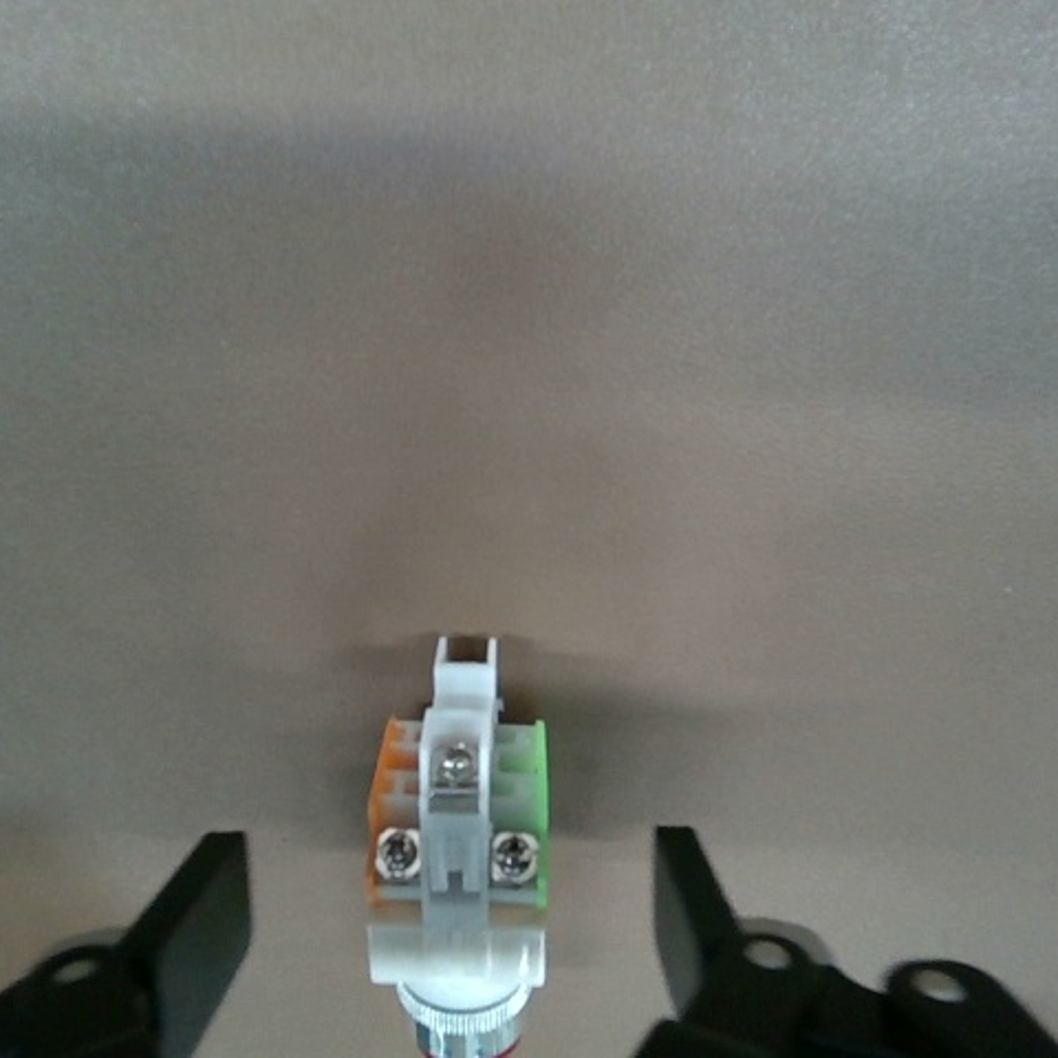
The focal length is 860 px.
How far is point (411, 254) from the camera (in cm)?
12.9
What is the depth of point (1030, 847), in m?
0.18
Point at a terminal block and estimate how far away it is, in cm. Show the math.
Location: (459, 805)
Endpoints: (372, 844), (548, 851)
Span in pixels = √((548 - 372)² + (851 - 844)²) = 176 px
Physical span ≈ 2.9 cm
Depth = focal length · physical span / span in pixels = 860 · 2.9 / 176 = 14.2 cm
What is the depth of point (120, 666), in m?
0.16
